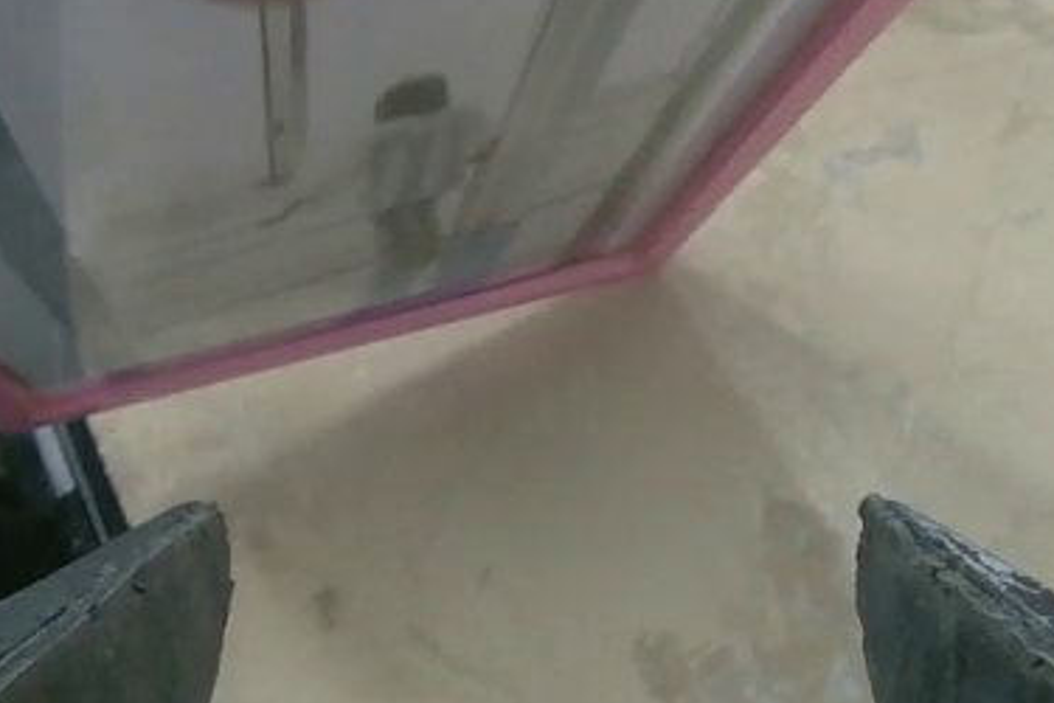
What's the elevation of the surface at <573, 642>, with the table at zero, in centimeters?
0.0 cm

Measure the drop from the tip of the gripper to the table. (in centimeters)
36.9 cm

